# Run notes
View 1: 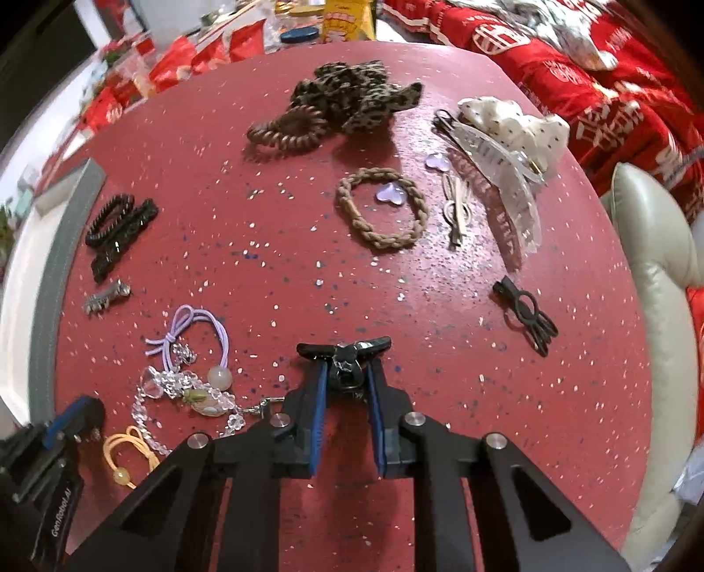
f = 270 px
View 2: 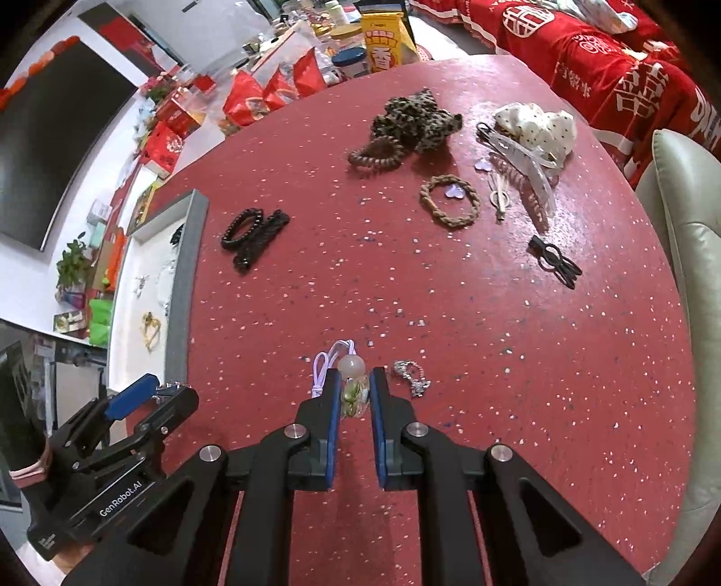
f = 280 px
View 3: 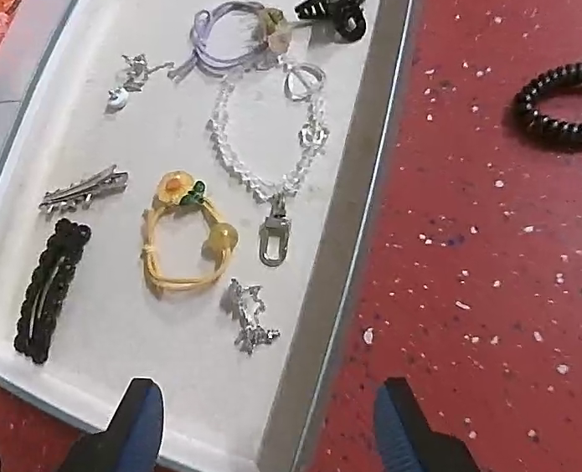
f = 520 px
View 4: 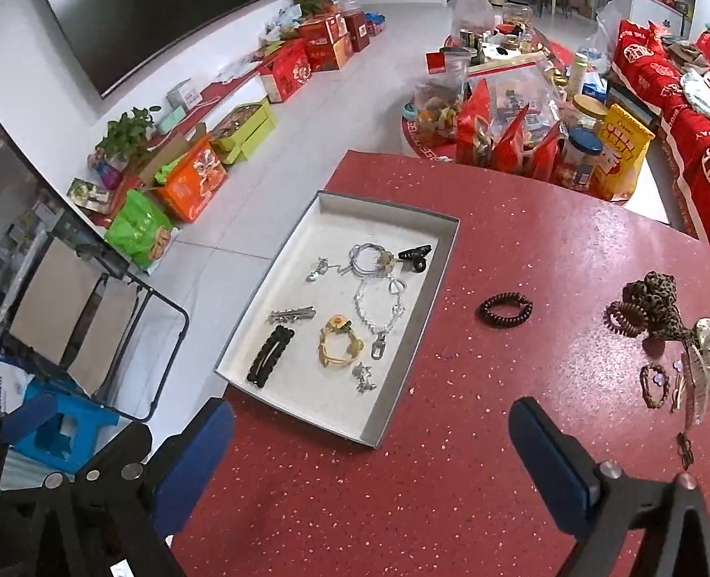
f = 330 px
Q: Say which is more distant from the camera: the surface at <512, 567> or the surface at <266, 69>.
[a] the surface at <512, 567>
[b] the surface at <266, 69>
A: b
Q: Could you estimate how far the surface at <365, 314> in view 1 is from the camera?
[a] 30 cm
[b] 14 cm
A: b
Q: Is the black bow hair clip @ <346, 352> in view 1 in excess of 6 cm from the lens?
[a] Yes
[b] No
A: a
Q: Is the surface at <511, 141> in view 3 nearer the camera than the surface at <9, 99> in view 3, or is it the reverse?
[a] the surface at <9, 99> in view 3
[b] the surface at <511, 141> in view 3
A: b
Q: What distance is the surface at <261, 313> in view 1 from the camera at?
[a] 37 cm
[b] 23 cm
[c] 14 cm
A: c
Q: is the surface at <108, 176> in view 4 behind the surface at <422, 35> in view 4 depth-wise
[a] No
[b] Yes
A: a
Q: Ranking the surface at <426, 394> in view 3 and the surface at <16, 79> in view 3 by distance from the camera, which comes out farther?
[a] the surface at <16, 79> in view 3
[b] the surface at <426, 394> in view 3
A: a
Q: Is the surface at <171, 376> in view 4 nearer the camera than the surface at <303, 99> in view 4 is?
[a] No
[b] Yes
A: b
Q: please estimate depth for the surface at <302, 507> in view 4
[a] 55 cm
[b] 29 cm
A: b
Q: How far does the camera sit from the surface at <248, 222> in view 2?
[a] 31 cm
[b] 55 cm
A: a
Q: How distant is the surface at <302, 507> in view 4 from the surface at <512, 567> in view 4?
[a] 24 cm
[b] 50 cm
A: a
